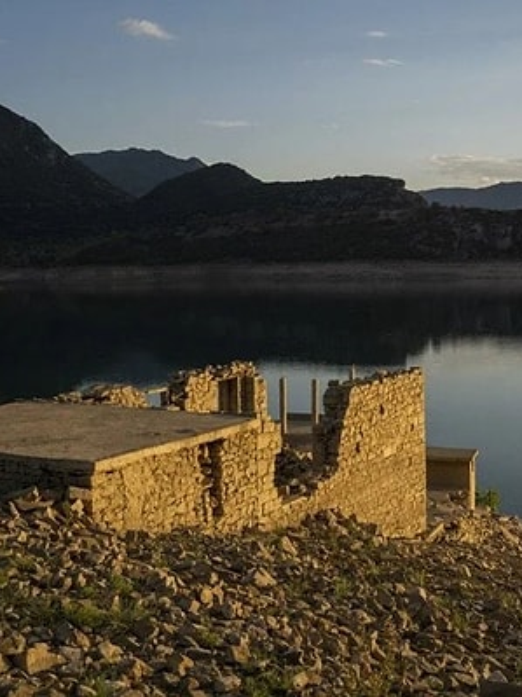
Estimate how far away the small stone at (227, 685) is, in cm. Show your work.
Edge pixels: (213, 685), (241, 685)
Physical size ≈ 14.5 cm
Apparent size = 241 - 213 = 28 px
Focal length ≈ 1070 px
Distance from the camera = focal length · physical size / apparent size = 1070 · 14.5 / 28 = 554.1 cm
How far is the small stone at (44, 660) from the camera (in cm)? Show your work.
Edge pixels: (19, 659), (64, 660)
Physical size ≈ 22.0 cm
Apparent size = √((64 - 19)² + (660 - 659)²) = 45 px
Distance from the camera = focal length · physical size / apparent size = 1070 · 22.0 / 45 = 523.1 cm
